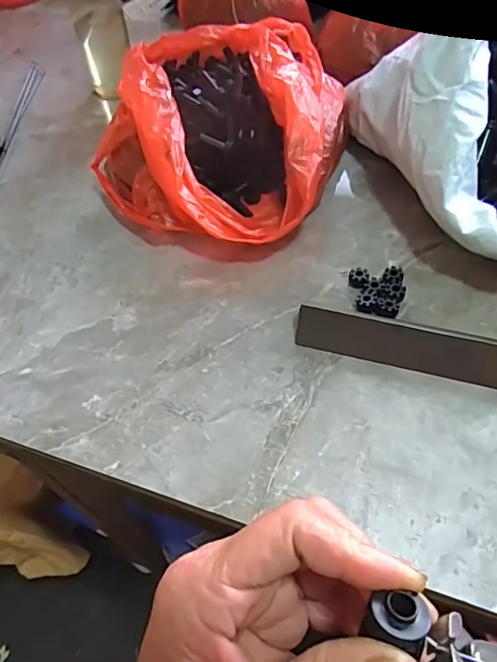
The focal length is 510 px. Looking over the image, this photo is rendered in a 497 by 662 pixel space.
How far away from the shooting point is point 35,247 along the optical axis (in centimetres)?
56.5

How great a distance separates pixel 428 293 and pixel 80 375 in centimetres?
33.5

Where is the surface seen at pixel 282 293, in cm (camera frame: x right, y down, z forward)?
(3.3, -3.7, 50.0)

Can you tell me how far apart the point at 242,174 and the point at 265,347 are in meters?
0.228

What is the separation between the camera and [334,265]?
513 millimetres

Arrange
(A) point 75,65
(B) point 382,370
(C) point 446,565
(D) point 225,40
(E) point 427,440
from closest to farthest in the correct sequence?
(C) point 446,565 < (E) point 427,440 < (B) point 382,370 < (D) point 225,40 < (A) point 75,65

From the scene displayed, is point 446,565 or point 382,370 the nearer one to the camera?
point 446,565

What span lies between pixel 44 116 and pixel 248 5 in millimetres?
328

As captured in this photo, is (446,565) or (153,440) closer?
(446,565)

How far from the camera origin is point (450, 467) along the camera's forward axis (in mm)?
383

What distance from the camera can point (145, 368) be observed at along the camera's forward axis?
1.496ft

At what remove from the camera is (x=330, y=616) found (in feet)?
0.664

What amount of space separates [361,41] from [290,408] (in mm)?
516

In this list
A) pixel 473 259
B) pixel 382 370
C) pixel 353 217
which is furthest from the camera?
pixel 353 217

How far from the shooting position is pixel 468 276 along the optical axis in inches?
19.49

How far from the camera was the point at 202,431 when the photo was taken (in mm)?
414

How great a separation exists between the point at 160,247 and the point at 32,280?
0.459 ft

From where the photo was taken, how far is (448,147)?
458 mm

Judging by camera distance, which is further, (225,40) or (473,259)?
(225,40)

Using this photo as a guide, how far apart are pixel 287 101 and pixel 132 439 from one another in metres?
0.369

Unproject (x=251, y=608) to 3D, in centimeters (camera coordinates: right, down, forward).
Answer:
(0.1, 9.3, 17.0)

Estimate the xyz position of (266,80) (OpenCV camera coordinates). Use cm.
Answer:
(1.9, -27.5, 55.6)

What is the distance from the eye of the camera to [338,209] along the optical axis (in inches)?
22.46
